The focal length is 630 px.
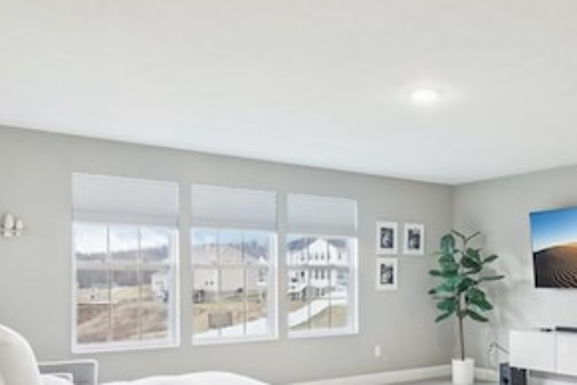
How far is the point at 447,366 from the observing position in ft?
24.7

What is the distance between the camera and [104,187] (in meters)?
5.85

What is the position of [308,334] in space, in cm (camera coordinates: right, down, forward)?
(22, 154, 669)

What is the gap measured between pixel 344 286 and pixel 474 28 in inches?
176

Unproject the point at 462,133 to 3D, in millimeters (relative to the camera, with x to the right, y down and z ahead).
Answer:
(1467, -485, 5187)

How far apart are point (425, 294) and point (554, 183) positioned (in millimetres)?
2061

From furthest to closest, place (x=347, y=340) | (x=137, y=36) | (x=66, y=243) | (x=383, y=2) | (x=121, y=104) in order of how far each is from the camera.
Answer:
(x=347, y=340) > (x=66, y=243) > (x=121, y=104) > (x=137, y=36) > (x=383, y=2)

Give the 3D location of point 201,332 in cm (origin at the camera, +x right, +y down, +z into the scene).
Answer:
(-82, 136, 610)

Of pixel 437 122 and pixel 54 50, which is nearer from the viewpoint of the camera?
pixel 54 50

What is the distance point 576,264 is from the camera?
19.9ft

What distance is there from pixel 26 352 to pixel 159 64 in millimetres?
1905

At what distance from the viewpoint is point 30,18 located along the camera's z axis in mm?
3266

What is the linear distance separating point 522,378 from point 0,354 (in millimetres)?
5628

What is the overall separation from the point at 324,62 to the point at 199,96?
3.59 feet

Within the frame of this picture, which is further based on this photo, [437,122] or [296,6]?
[437,122]

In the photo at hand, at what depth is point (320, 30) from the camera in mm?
3211

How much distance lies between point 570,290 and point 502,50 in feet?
12.8

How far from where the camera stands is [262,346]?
6379 millimetres

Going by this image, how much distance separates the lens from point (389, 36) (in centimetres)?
323

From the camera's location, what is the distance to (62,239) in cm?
556

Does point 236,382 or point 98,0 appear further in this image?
point 236,382

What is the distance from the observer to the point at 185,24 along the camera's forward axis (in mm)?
3238

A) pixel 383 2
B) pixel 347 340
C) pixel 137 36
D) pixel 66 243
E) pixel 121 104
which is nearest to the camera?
pixel 383 2
